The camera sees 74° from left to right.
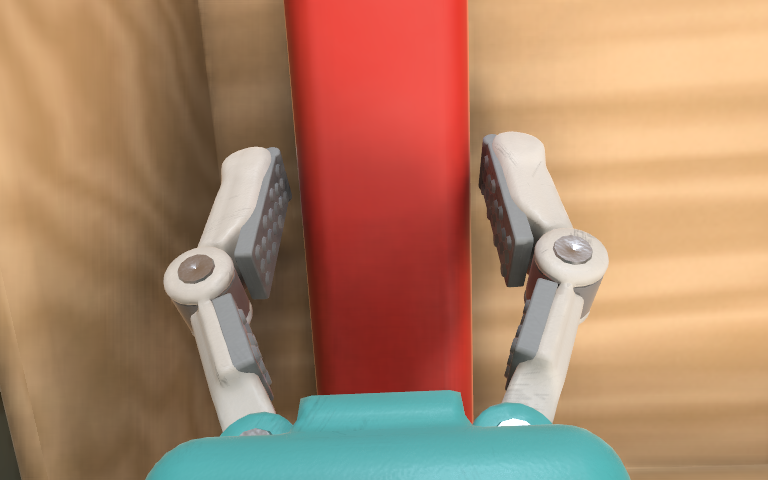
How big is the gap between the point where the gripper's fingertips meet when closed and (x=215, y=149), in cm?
5.8

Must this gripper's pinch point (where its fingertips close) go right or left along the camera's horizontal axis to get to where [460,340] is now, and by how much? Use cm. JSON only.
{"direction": "right", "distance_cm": 1.8}

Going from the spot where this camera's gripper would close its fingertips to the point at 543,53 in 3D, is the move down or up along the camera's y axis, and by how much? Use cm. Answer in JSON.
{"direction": "up", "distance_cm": 3.9}

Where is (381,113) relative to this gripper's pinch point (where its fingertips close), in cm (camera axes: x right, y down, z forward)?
(0.0, -1.4, -1.2)

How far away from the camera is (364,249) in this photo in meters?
0.115

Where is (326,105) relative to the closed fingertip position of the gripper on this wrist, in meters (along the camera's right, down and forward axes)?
(-0.012, -0.016, -0.012)

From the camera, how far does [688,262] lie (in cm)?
15.1

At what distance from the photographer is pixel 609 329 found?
157 mm

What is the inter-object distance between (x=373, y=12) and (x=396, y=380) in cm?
8.2

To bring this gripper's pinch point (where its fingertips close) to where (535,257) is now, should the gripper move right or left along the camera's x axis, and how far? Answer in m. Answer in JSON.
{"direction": "right", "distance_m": 0.028}

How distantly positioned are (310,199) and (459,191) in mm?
33

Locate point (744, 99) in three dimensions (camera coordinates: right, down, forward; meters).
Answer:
(0.100, -0.039, 0.141)

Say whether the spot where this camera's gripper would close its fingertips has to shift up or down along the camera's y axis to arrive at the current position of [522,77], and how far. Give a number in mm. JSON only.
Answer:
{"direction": "up", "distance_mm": 32}

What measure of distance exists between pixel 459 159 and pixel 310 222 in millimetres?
36

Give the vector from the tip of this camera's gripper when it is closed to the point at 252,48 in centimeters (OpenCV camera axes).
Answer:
(-3.6, -4.1, 2.3)

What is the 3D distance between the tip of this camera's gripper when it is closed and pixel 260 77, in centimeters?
5.4

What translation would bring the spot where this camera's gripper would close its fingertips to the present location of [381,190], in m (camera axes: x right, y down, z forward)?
(0.000, 0.002, -0.008)

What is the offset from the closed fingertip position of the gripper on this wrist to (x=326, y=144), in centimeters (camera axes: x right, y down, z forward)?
(-1.2, -0.8, -1.0)

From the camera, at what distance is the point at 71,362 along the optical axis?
0.081 metres

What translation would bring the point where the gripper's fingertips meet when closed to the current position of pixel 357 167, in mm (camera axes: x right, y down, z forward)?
(-6, -3, -9)
